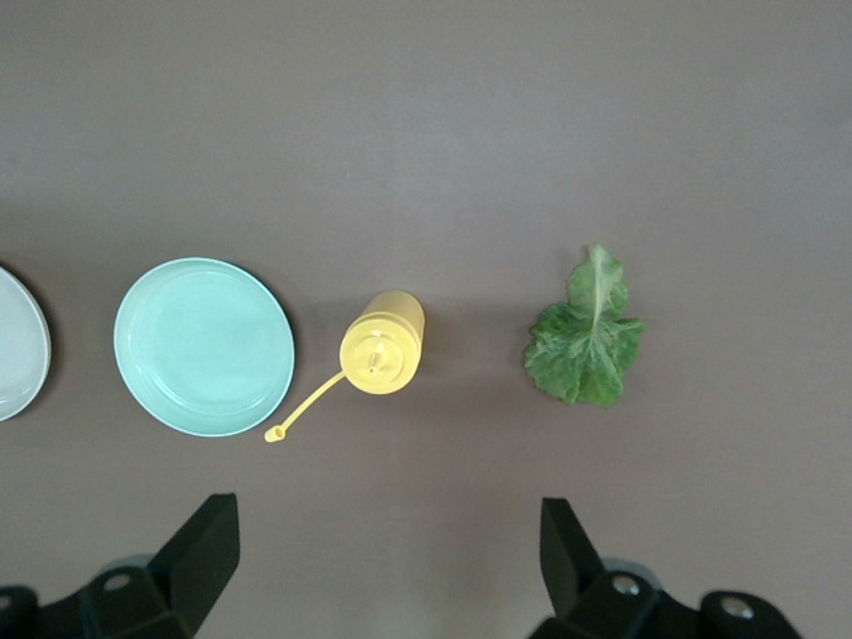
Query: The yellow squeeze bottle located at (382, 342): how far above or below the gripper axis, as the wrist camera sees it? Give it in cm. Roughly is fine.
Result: Up by 2 cm
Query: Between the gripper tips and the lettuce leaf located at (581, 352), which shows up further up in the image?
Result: The lettuce leaf located at (581, 352)
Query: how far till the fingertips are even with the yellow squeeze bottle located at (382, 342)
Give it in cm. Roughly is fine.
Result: 23 cm
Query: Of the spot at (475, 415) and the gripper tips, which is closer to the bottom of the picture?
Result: The gripper tips
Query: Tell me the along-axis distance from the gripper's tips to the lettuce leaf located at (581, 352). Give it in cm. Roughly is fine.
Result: 38 cm
